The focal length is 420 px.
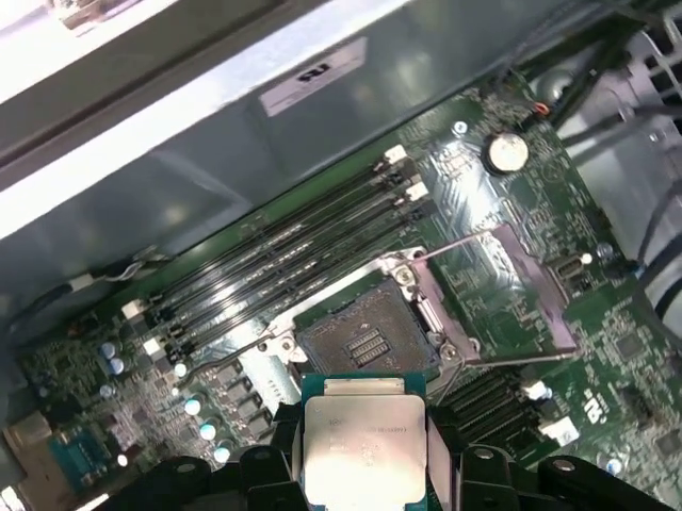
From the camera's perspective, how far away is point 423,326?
220 millimetres

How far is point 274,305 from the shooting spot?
221 mm

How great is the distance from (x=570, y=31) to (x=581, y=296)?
0.147 metres

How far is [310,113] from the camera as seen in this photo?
0.443 ft

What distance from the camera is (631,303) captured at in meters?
0.226

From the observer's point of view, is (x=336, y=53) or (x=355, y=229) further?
(x=355, y=229)

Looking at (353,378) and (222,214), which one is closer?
(353,378)

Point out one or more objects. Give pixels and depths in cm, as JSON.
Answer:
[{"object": "green motherboard", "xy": [629, 352], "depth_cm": 22.6}, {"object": "open socket", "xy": [368, 341], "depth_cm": 22.2}]

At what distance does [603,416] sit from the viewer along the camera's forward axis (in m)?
0.227

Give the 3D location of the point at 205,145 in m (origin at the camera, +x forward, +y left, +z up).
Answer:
(0.112, 0.036, 0.031)

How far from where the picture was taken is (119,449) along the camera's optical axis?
0.726ft

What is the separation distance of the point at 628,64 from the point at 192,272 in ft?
0.873

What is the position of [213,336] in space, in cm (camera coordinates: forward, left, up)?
(22.0, 6.6, -4.0)

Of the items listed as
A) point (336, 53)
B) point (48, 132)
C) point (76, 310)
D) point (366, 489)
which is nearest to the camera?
point (48, 132)

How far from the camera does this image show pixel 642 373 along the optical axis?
22.7cm

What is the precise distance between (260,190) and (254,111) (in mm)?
85

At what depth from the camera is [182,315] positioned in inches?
8.58

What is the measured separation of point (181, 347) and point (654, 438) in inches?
10.17
